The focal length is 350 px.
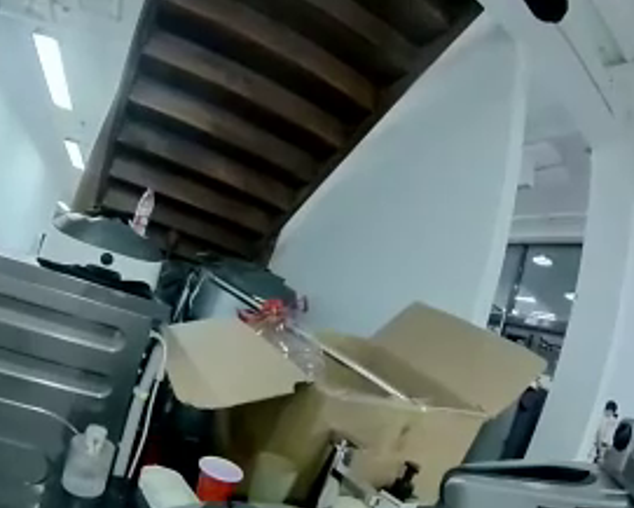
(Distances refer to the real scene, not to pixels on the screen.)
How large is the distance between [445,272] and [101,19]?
8.465 ft

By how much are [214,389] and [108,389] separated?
8.28 inches

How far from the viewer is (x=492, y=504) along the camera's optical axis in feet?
0.502

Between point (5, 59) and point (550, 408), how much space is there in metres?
4.704

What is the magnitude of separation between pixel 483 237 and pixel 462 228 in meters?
0.114

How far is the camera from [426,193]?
1670 millimetres

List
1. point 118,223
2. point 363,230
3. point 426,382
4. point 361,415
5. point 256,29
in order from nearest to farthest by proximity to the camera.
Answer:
point 361,415
point 426,382
point 118,223
point 256,29
point 363,230

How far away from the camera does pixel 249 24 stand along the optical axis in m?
1.577

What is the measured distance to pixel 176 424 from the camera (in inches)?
54.24

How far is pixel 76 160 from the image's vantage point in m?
4.364

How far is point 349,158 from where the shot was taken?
7.945ft

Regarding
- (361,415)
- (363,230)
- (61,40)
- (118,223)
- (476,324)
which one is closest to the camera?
(361,415)

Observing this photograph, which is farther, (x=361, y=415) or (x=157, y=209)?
(x=157, y=209)

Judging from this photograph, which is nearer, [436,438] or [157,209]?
[436,438]

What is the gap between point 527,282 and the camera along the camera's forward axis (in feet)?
18.653

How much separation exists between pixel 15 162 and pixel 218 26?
3410mm

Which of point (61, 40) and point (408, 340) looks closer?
point (408, 340)

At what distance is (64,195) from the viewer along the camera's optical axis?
187.79 inches

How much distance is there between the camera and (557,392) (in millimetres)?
1581

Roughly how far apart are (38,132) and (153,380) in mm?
4779

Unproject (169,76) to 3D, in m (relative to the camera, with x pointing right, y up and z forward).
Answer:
(-0.742, 0.988, 1.749)

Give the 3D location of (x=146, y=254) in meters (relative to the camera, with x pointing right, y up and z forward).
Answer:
(-0.735, 0.019, 1.426)

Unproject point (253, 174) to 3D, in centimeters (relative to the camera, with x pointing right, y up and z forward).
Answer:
(-39.7, 52.6, 229.7)
